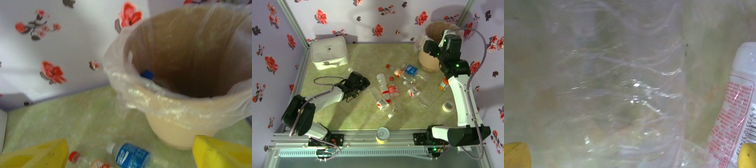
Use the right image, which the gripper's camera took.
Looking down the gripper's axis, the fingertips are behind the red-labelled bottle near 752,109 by 6.7 cm.
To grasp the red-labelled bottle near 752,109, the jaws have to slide right.
